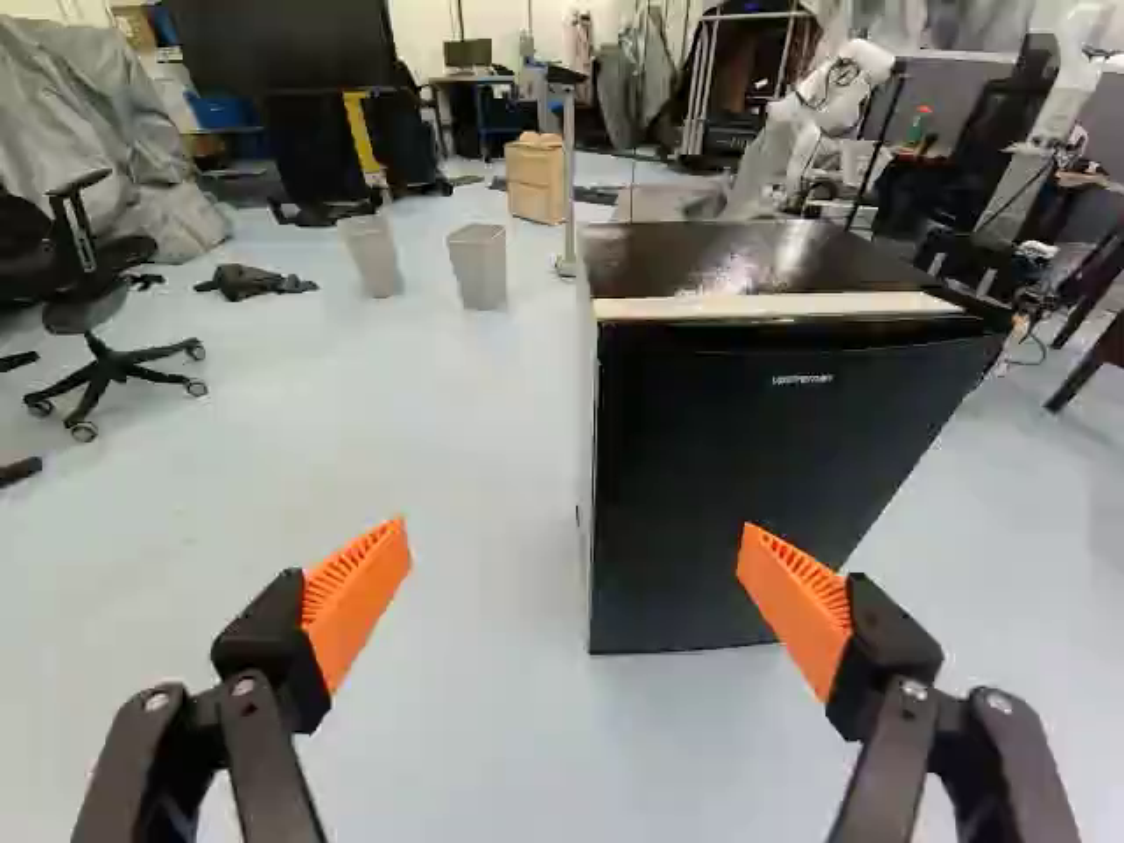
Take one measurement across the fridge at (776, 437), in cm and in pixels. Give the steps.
Physical size ~ 47.2 cm
Edge pixels: (585, 437), (935, 437)
Size in the image = 935 - 585 = 350 px
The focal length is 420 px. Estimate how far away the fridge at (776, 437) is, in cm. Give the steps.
Depth = focal length * physical size / size in the image = 420 * 47.2 / 350 = 56.6 cm
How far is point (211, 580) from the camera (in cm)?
107.0
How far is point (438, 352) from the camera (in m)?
1.948
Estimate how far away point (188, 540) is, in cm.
116.5
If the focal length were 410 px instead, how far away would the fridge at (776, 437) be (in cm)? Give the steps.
Depth = focal length * physical size / size in the image = 410 * 47.2 / 350 = 55.3 cm
